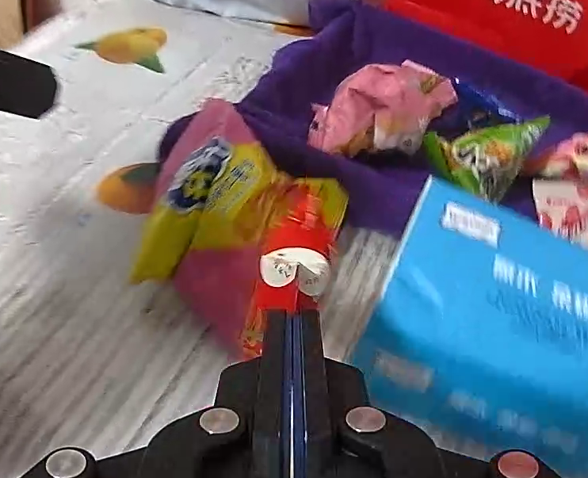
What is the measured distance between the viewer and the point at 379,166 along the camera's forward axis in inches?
11.43

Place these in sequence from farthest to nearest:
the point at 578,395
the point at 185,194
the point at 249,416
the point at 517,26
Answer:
1. the point at 517,26
2. the point at 185,194
3. the point at 578,395
4. the point at 249,416

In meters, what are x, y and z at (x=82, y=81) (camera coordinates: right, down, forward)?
(-0.160, -0.116, 0.330)

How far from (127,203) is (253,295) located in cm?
10.9

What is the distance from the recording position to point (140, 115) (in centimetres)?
31.2

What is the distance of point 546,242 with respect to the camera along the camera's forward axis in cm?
19.5

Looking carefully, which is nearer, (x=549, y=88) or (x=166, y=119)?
(x=166, y=119)

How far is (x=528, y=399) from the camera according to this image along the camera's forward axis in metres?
0.16

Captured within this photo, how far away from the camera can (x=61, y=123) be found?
0.30 metres

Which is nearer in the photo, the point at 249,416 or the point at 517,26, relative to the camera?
the point at 249,416

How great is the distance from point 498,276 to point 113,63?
31.8 centimetres

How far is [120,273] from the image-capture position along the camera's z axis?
9.20 inches

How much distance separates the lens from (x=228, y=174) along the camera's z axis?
19.7 cm

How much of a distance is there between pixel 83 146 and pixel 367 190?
0.18 metres

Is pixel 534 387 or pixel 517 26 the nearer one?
pixel 534 387

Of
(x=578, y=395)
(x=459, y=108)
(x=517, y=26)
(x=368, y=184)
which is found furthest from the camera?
(x=517, y=26)

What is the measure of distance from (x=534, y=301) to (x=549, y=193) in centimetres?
13.5

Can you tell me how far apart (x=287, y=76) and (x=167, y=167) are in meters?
0.12

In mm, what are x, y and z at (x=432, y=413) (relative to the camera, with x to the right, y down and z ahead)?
(58, 74, 192)

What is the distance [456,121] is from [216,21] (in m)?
0.23

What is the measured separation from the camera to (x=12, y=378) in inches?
7.37

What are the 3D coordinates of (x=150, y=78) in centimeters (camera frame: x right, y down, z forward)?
(-10.7, -11.8, 34.0)

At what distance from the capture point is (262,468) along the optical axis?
0.247ft
